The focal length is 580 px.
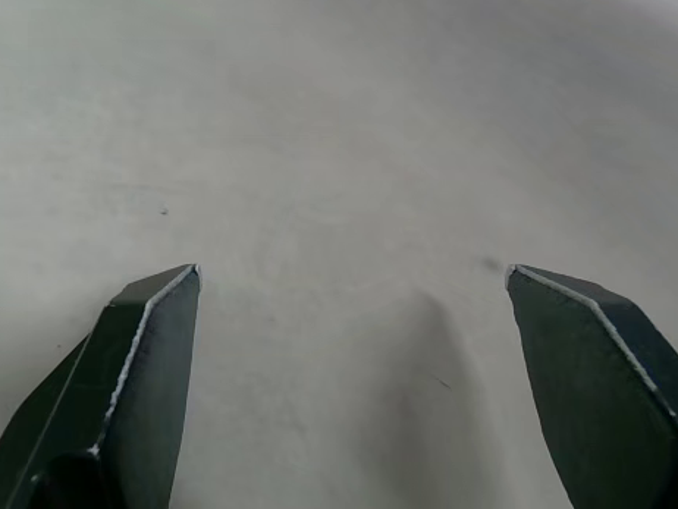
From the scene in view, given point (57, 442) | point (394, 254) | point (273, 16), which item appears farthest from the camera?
point (273, 16)

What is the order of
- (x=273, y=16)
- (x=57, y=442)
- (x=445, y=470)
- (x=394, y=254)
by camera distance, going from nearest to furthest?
1. (x=57, y=442)
2. (x=445, y=470)
3. (x=394, y=254)
4. (x=273, y=16)

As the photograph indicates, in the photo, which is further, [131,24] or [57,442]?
[131,24]

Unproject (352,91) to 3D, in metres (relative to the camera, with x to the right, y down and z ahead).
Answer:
(0.004, -0.045, 0.160)

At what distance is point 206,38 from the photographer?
15.3 centimetres

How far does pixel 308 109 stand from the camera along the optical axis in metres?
0.150

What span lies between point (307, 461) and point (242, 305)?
0.032 metres

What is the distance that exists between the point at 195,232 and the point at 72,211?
0.97 inches

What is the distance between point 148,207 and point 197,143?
0.022m

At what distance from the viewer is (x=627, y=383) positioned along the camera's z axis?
6.6 centimetres

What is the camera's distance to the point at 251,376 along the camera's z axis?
0.105m

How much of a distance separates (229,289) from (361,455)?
4.0 centimetres

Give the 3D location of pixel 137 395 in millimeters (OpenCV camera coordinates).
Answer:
(-23, 16, 64)

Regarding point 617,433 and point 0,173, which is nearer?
point 617,433

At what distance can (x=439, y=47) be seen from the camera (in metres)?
0.185

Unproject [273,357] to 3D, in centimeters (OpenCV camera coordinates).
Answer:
(-1.2, 1.9, 10.8)

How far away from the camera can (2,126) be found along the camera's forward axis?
0.391 feet

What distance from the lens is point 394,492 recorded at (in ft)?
0.328

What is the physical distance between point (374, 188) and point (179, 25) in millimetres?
70

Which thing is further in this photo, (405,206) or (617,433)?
(405,206)

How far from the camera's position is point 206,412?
9.8cm

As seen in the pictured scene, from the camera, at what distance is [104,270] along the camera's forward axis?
10.8 cm
